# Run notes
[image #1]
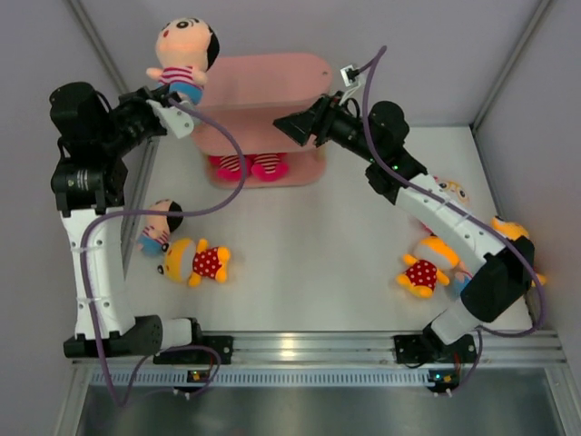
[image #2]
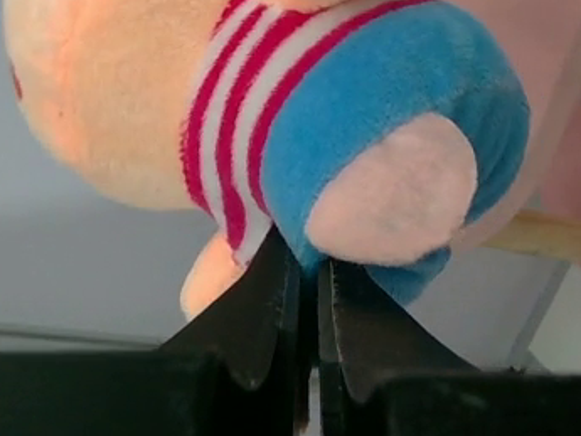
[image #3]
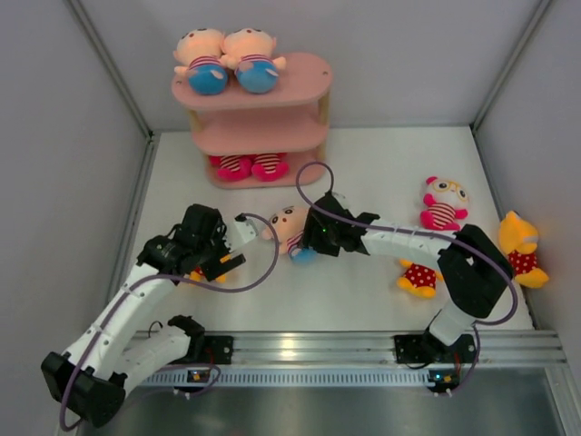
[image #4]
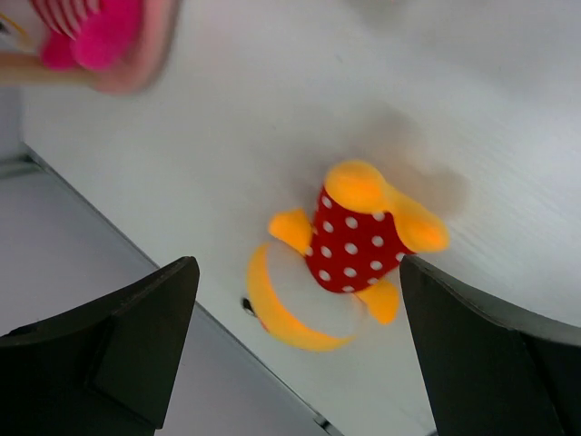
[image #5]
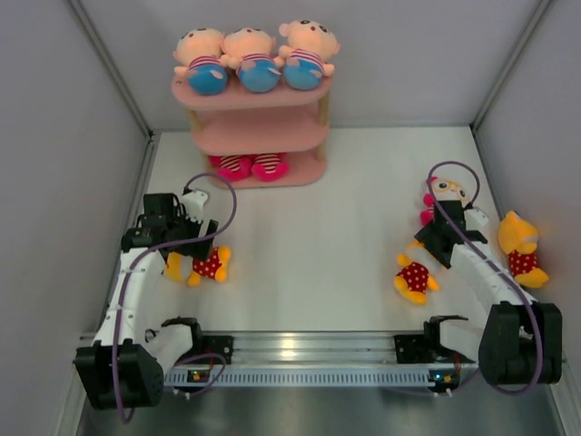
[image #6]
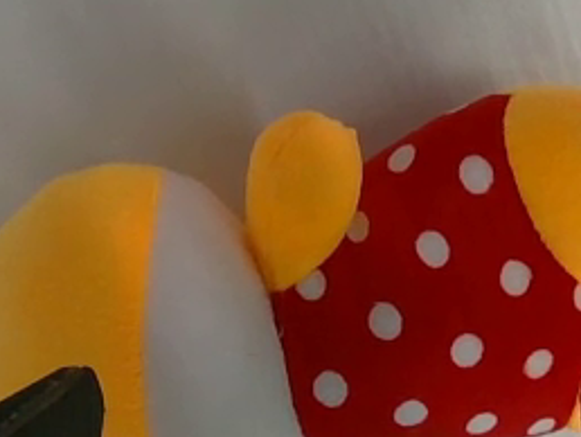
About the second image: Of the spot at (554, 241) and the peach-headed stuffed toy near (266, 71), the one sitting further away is the spot at (554, 241).
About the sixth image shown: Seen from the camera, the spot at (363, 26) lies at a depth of 24.3 centimetres.
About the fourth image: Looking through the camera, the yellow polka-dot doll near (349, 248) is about 26.2 centimetres away.
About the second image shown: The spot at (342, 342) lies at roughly 8.2 centimetres from the camera.
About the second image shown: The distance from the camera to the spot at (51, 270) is 58.5 centimetres.
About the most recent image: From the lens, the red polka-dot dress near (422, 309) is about 19.2 centimetres away.
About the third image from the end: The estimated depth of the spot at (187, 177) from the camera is 41.0 centimetres.
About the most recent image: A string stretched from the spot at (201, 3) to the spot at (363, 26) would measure 4.5 centimetres.
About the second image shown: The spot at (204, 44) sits 14.1 centimetres from the camera.
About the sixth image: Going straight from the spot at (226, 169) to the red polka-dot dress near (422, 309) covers 8.6 centimetres.
